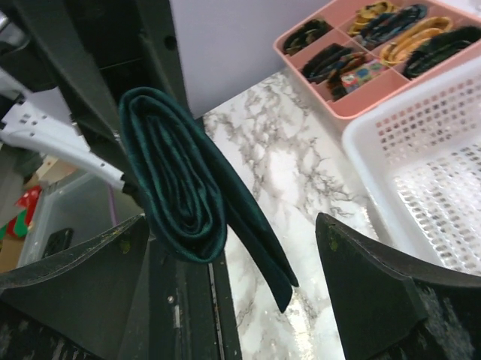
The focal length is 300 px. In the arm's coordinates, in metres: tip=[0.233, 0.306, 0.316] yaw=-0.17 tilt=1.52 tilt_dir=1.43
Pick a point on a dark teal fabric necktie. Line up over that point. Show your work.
Dark teal fabric necktie: pixel (194, 194)
Going straight down, the gripper lands at: (230, 220)
Error right in the image ≈ -0.013 m
Error up in the image ≈ 0.011 m
Image right, in the arm's axes = (cos(yaw), sin(yaw)) = (cos(-0.17), sin(-0.17)) = (0.986, -0.169)
Image up, in the arm's axes = (-sin(yaw), cos(yaw)) = (0.169, 0.986)
Move = error right × image right + error up × image up = -0.013 × (0.986, -0.169) + 0.011 × (0.169, 0.986) = (-0.011, 0.013) m
Target = tip + move = (0.233, 0.306) + (-0.011, 0.013) = (0.222, 0.319) m
Distance to move = √((-0.011)² + 0.013²) = 0.017 m
Lined up before moving (within 0.02 m)? 0.017 < 0.02, so yes
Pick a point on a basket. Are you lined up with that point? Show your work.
Basket: pixel (413, 149)
Going straight down, the gripper lands at: (230, 220)
Error right in the image ≈ 0.151 m
Error up in the image ≈ 0.211 m
Image right, in the arm's axes = (cos(yaw), sin(yaw)) = (cos(-0.17), sin(-0.17)) = (0.986, -0.169)
Image up, in the arm's axes = (-sin(yaw), cos(yaw)) = (0.169, 0.986)
Move = error right × image right + error up × image up = 0.151 × (0.986, -0.169) + 0.211 × (0.169, 0.986) = (0.185, 0.183) m
Target = tip + move = (0.233, 0.306) + (0.185, 0.183) = (0.418, 0.489) m
Distance to move = √(0.185² + 0.183²) = 0.260 m
Lined up (within 0.02 m)? 0.260 ≥ 0.02, so no
